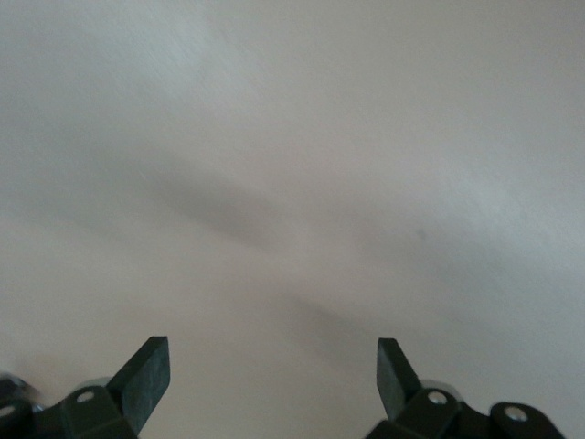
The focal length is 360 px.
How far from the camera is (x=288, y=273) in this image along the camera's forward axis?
268 mm

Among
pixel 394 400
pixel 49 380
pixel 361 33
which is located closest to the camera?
pixel 394 400

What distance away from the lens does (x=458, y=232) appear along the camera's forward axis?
10.11 inches

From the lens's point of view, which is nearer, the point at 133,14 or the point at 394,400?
the point at 394,400

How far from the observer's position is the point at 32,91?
0.244 meters

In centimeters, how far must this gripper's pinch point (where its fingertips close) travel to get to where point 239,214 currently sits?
12.1

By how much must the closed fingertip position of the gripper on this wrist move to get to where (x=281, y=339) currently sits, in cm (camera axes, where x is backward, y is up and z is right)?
(-11.6, -3.0, 0.0)

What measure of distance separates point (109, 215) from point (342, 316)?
19.2 cm

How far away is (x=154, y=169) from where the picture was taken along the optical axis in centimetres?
25.3

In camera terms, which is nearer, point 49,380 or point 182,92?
point 182,92

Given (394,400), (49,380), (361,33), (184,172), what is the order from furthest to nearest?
1. (49,380)
2. (184,172)
3. (361,33)
4. (394,400)

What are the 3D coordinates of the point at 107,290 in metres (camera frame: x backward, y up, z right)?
(-0.276, -0.052, -0.147)

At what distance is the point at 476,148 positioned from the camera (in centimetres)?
24.3

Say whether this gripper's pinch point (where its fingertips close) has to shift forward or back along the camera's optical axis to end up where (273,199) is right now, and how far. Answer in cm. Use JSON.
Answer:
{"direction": "forward", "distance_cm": 9.1}

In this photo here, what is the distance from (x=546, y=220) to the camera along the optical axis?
0.253 m

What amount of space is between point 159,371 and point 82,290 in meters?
0.177

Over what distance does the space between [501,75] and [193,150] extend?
0.214 metres

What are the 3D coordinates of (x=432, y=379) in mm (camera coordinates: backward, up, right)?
(-284, -126, 111)

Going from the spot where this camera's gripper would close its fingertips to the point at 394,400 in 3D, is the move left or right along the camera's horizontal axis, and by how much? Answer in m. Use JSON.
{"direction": "right", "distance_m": 0.045}

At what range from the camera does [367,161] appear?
0.812ft

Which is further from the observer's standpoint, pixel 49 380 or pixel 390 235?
pixel 49 380

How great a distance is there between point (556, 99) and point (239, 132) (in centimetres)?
21.4

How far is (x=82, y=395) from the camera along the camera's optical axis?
0.103 metres

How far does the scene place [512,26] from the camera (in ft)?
0.740

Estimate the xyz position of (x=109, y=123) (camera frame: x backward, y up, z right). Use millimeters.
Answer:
(-247, 70, -131)

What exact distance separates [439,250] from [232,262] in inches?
6.05
